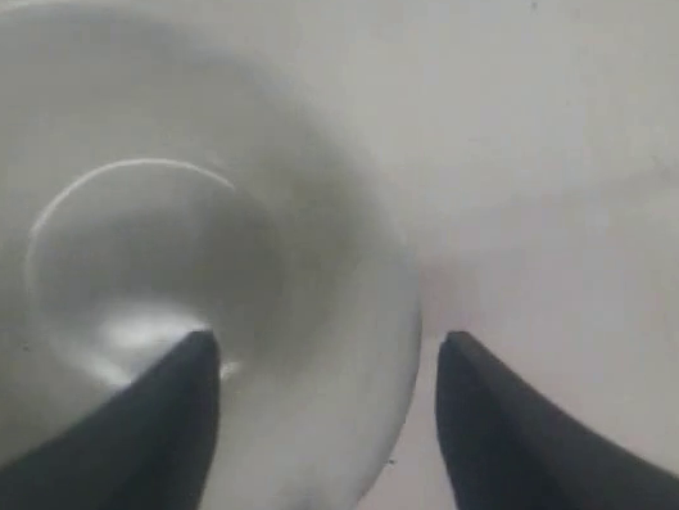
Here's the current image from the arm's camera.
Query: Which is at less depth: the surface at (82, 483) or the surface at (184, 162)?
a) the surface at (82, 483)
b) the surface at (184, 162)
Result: a
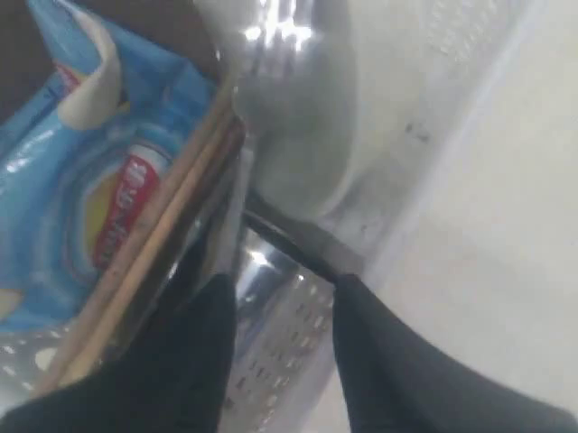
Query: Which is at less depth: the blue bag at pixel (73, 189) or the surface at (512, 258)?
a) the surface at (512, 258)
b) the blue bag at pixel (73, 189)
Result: b
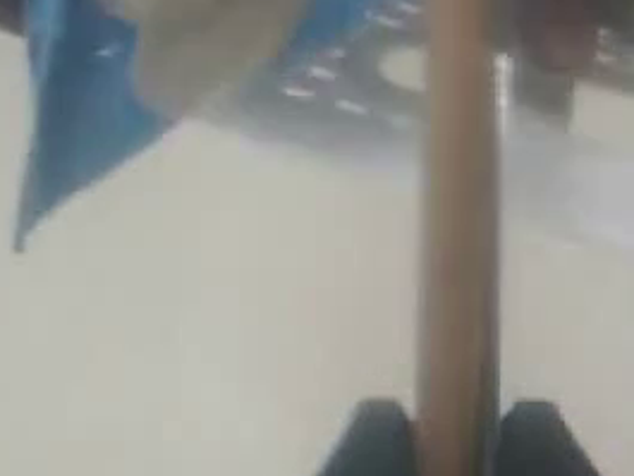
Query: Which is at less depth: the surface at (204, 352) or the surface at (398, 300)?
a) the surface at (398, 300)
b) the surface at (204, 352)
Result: a
